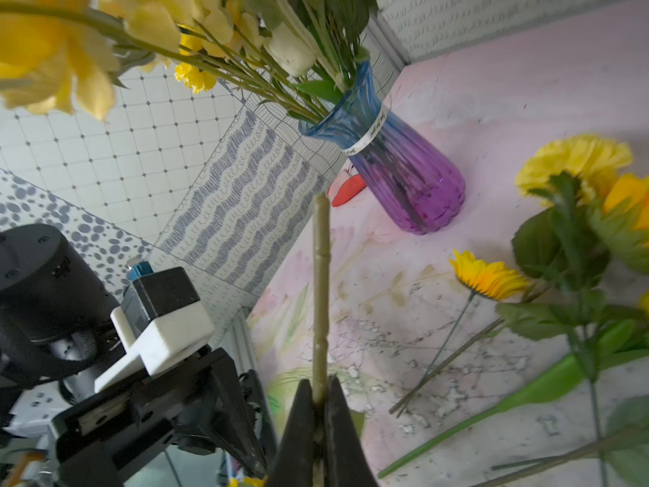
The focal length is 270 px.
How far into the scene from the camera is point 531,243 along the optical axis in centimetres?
25.3

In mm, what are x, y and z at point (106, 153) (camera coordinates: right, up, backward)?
(-420, 162, -503)

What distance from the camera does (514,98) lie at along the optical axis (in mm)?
387

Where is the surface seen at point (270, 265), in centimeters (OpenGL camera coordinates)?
(-14.7, -5.3, -73.1)

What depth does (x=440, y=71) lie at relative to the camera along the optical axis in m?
0.544

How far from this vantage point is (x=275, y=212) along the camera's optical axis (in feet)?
2.264

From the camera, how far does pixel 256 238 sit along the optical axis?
27.15 inches

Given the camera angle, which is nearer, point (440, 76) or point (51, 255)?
point (51, 255)

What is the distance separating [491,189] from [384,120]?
16.8 centimetres

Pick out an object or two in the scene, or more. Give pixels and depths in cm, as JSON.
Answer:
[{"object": "sunflower stem", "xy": [320, 273], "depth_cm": 7.2}]

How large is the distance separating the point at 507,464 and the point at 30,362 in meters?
0.373

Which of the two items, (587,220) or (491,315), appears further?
(491,315)

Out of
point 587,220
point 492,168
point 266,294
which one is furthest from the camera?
point 266,294

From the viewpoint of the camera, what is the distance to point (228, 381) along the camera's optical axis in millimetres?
214

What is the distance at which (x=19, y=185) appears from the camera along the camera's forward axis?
1.523ft

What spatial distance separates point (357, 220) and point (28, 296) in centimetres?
44.6

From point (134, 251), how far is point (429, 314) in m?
0.597

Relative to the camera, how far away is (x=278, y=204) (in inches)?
26.98
